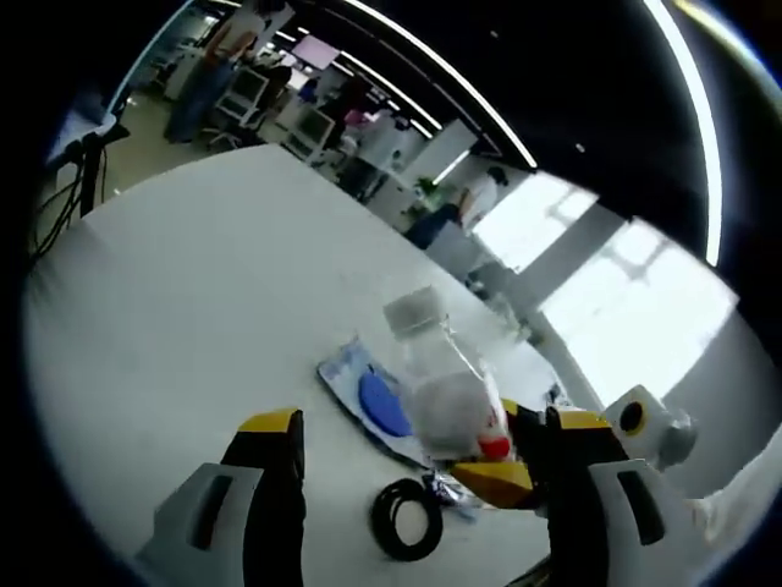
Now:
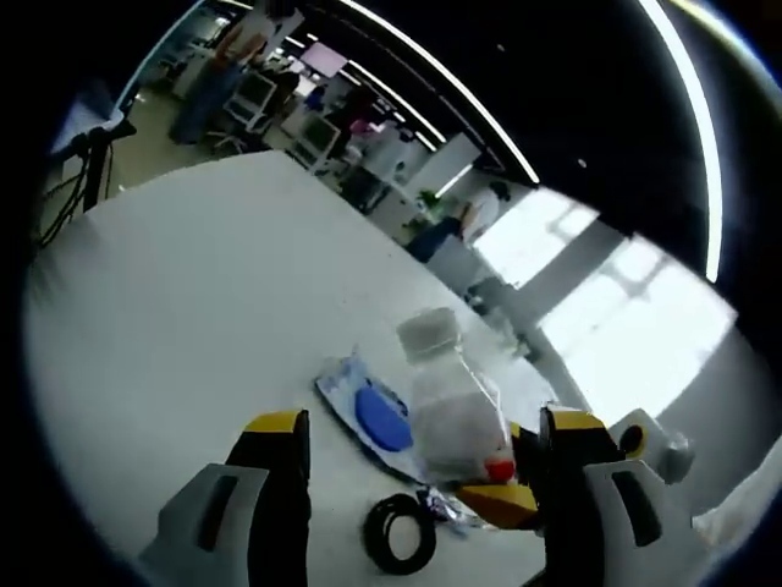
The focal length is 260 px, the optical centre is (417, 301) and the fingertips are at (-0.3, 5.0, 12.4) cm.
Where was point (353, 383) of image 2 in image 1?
[355, 370]
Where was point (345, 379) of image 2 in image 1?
[347, 366]
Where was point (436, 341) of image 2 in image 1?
[417, 320]
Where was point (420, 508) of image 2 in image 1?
[426, 492]
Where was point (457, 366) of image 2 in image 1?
[444, 344]
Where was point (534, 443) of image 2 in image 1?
[533, 420]
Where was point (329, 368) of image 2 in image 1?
[330, 355]
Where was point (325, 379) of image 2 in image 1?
[327, 366]
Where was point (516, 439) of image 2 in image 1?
[512, 417]
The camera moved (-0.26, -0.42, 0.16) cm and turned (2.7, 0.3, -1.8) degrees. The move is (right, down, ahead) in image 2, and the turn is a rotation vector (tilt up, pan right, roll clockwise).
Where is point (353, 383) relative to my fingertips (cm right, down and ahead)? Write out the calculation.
Same point in image 1: (355, 370)
Lens distortion: small
Corrected for the turn = (355, 370) rotated by (-2.7, -0.3, 1.8) degrees = (350, 381)
Parallax in x = 350 − 353 = -3 px, too small to triangulate
Depth by eye ≈ 34.4 cm
Right of the camera ≈ -8.9 cm
Down from the camera ≈ 11.4 cm
Offset = (right, down, depth) − fingertips = (-8.9, 11.4, 34.4) − (-0.3, 5.0, 12.4) = (-8.6, 6.4, 22.0) cm
Between the fingers? no
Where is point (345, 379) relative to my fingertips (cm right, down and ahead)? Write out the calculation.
Same point in image 1: (347, 366)
Lens distortion: small
Corrected for the turn = (347, 366) rotated by (-2.7, -0.3, 1.8) degrees = (342, 377)
Parallax in x = 342 − 345 = -3 px, too small to triangulate
Depth by eye ≈ 33.5 cm
Right of the camera ≈ -9.9 cm
Down from the camera ≈ 10.6 cm
Offset = (right, down, depth) − fingertips = (-9.9, 10.6, 33.5) − (-0.3, 5.0, 12.4) = (-9.6, 5.6, 21.1) cm
Between the fingers? no
